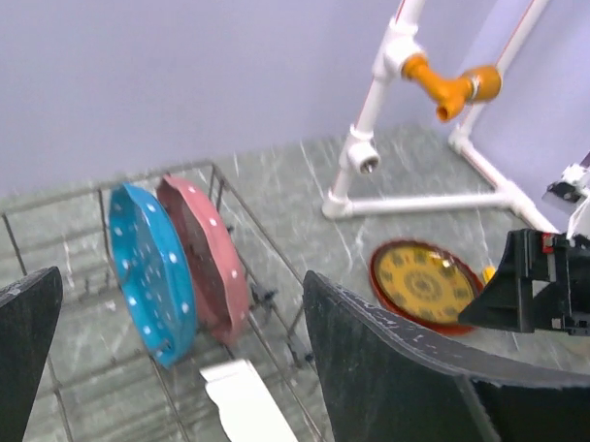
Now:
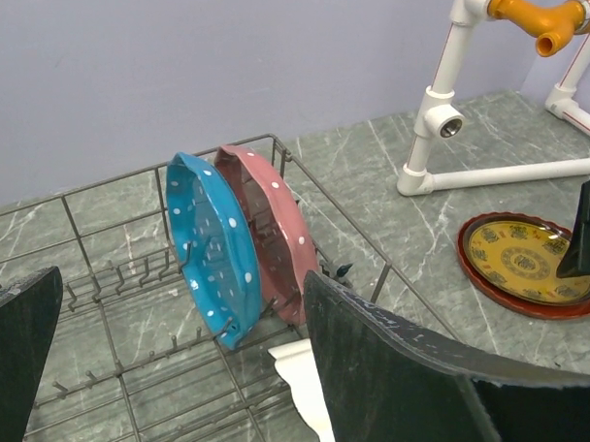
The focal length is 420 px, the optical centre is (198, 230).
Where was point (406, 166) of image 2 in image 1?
[330, 192]
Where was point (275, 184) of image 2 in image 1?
[212, 221]
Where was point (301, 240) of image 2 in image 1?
[234, 274]
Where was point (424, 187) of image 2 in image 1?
[345, 213]
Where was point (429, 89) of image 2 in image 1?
[353, 128]
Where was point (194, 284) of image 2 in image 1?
[132, 301]
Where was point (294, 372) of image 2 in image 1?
[223, 395]
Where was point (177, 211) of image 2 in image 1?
[118, 232]
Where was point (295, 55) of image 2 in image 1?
[237, 81]
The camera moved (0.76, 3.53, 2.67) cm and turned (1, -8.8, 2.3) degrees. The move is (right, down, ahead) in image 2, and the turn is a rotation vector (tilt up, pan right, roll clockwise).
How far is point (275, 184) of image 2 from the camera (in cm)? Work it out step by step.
Match in image 1: (212, 221)
Lens distortion: small
With the camera's turn undone = (212, 221) rotated by (-1, 8.8, -2.3) degrees = (277, 226)
Parallax in y = 226 - 184 = 42 px
Pixels from centre = 226 - 230 = -4 px
Depth = (focal length × move down - pixels from centre × move ahead) / parallax = (420 × 3.53 - (-4) × 2.67) / 42 = (1482.6 - (-10.68)) / 42 = 1493.28 / 42 = 35.6 cm
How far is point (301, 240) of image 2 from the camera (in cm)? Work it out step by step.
Match in image 1: (234, 274)
Lens distortion: small
With the camera's turn undone = (234, 274) rotated by (-1, 8.8, -2.3) degrees = (302, 280)
Parallax in y = 280 - 240 = 40 px
Pixels from centre = 280 - 230 = 50 px
Depth = (focal length × move down - pixels from centre × move ahead) / parallax = (420 × 3.53 - 50 × 2.67) / 40 = (1482.6 - 133.5) / 40 = 1349.1 / 40 = 33.7 cm
